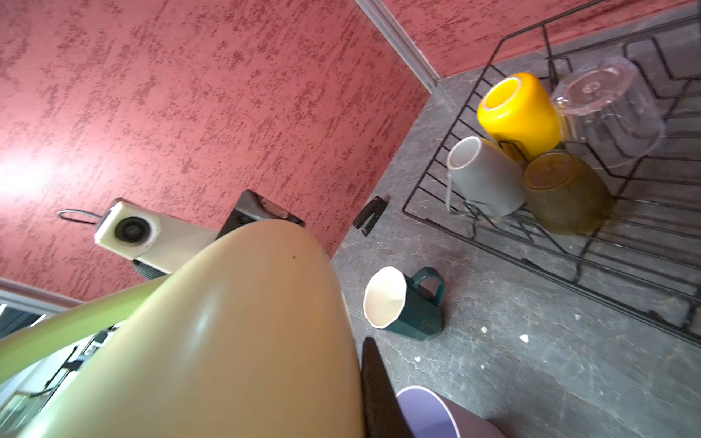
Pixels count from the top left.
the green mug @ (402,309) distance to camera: 32.3 cm
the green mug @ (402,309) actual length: 11.7 cm
